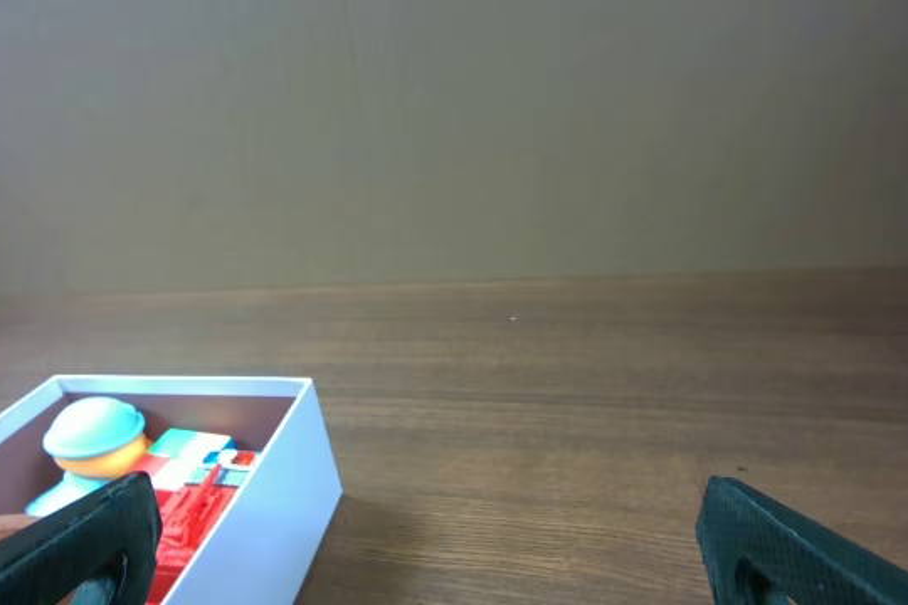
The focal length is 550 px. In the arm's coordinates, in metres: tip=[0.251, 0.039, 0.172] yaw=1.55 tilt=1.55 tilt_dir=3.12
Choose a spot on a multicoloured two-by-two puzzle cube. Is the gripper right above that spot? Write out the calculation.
Multicoloured two-by-two puzzle cube: at (212, 464)
Spot straight below the gripper: below the picture
Gap right in the picture ≈ -0.132 m
Gap up in the picture ≈ 0.151 m
Picture right, in the arm's axes = (cos(yaw), sin(yaw)) = (cos(1.55), sin(1.55)) = (0.021, 1.000)
Picture up, in the arm's axes = (-sin(yaw), cos(yaw)) = (-1.000, 0.021)
Move = gap right * picture right + gap up * picture up = -0.132 * (0.021, 1.000) + 0.151 * (-1.000, 0.021) = (-0.154, -0.129) m
Goal = tip + move = (0.251, 0.039) + (-0.154, -0.129) = (0.097, -0.090) m
Length of the move = sqrt((-0.154)^2 + (-0.129)^2) = 0.201 m
Lined up (within 0.02 m)? 0.201 >= 0.02, so no
